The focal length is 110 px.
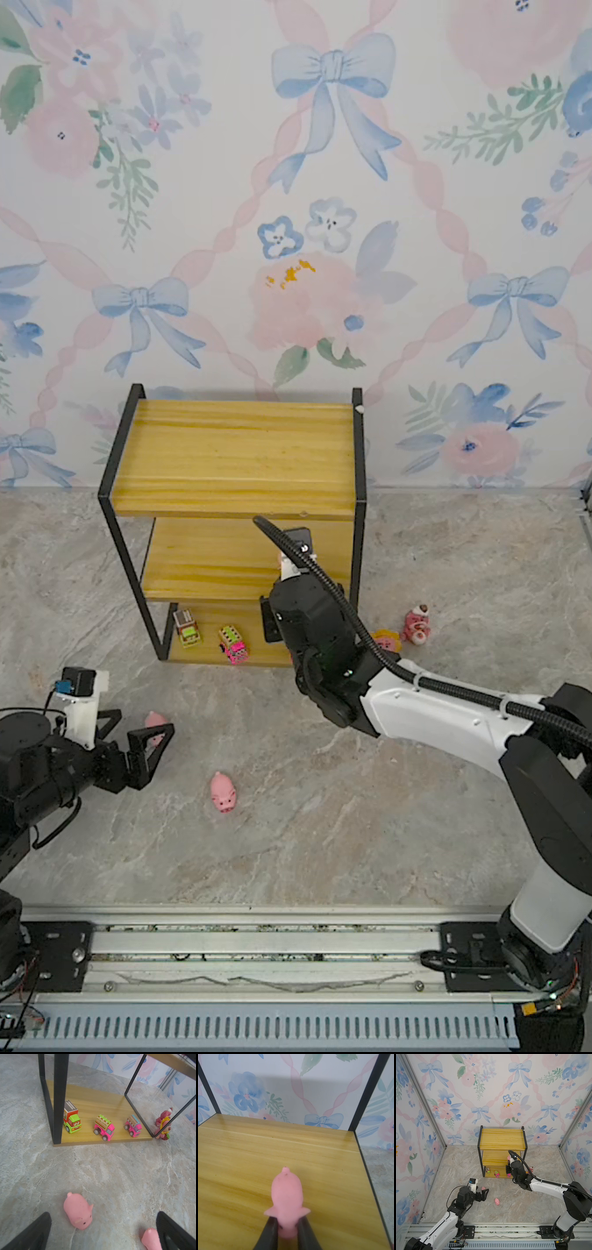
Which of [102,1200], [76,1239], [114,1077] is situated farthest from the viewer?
[114,1077]

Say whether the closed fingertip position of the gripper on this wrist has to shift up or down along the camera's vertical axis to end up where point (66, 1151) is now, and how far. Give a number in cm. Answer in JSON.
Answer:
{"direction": "up", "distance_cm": 5.4}

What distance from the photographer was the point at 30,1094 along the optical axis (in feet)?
0.875

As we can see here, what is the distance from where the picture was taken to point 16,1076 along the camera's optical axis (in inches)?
11.10

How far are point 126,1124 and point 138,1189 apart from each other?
16.2 cm

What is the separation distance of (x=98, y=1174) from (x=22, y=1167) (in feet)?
0.410

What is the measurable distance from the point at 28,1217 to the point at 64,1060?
0.572 ft

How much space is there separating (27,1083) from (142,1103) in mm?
416

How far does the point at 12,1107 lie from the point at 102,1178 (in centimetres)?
22.1

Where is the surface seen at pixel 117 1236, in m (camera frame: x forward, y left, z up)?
(0.167, -0.031, -0.123)

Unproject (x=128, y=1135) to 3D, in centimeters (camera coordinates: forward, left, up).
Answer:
(29.7, -8.4, 4.2)

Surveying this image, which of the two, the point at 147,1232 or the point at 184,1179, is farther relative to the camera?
the point at 184,1179

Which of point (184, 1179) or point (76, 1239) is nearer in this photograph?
point (76, 1239)

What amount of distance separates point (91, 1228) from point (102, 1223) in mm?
19

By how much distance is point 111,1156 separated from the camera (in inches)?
9.83

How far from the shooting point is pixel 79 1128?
23.7cm

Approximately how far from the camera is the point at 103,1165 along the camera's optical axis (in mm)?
230

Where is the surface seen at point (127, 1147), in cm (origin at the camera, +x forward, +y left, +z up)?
(28.7, -7.8, 1.2)

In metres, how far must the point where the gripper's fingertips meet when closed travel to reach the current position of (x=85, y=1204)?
0.068

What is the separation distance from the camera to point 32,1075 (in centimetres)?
30.7

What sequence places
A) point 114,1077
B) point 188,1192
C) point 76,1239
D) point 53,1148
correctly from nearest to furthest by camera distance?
point 76,1239 → point 53,1148 → point 188,1192 → point 114,1077

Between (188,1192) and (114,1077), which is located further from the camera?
(114,1077)

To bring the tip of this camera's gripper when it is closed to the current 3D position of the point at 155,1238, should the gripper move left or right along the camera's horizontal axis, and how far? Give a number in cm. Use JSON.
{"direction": "right", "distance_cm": 8.4}

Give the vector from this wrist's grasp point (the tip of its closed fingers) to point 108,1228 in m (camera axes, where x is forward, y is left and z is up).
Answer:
(0.076, -0.012, -0.059)

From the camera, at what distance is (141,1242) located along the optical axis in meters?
0.174

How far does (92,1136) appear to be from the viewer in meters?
0.248

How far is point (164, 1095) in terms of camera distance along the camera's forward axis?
0.661 meters
